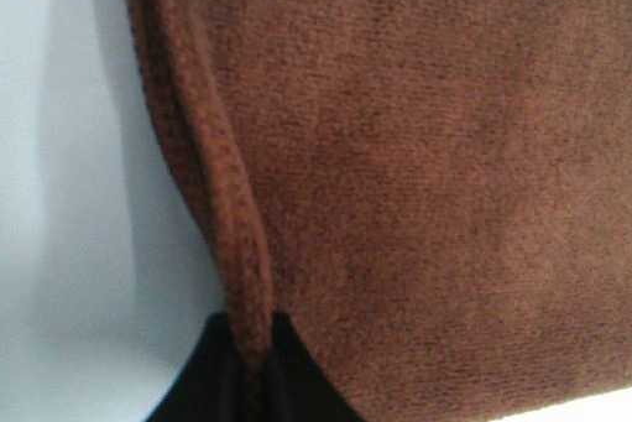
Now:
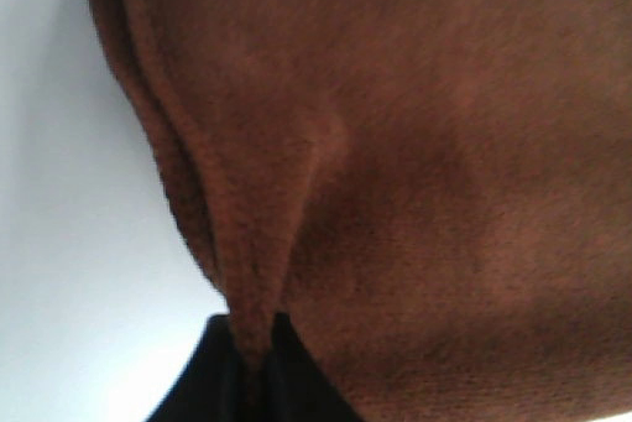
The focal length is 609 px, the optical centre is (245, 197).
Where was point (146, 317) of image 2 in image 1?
out of view
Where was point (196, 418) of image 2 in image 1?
on the gripper
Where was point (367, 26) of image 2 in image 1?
out of view
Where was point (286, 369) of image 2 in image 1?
on the gripper
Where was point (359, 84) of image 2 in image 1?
out of view
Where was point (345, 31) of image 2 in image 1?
out of view
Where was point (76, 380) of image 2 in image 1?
out of view
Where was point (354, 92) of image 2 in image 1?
out of view
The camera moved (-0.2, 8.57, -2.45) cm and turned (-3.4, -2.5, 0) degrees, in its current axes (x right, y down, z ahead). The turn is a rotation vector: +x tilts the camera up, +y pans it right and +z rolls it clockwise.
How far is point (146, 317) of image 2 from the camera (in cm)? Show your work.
Same point in image 1: out of view, so can't triangulate
Estimated depth ≈ 16.7 cm
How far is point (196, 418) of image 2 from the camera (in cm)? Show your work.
Same point in image 1: it moves with the camera, so can't triangulate
Estimated depth ≈ 8.0 cm
